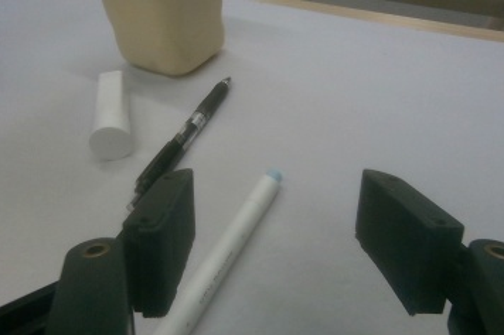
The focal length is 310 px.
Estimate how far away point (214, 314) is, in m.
0.138
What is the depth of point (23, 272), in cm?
15.4
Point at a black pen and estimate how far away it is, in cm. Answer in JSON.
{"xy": [164, 161], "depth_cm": 19.3}
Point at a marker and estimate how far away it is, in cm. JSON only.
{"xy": [177, 324], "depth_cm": 12.6}
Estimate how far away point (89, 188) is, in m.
0.193
